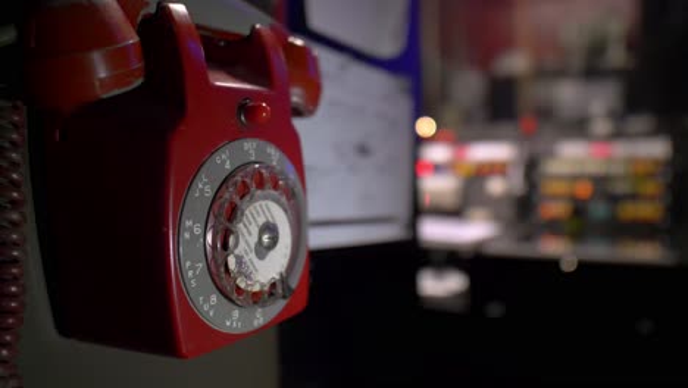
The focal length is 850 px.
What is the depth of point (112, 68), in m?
0.39
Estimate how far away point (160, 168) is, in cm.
40.2
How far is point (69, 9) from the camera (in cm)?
37.8
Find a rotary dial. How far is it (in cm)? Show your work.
Position in the image: (252, 235)
Edges: (249, 304), (255, 163)
Size in the image = √((255 - 249)² + (304 - 163)²) = 141 px
Actual size ≈ 7.5 cm
Distance from the camera = focal length · actual size / size in the image = 850 · 7.5 / 141 = 45.2 cm
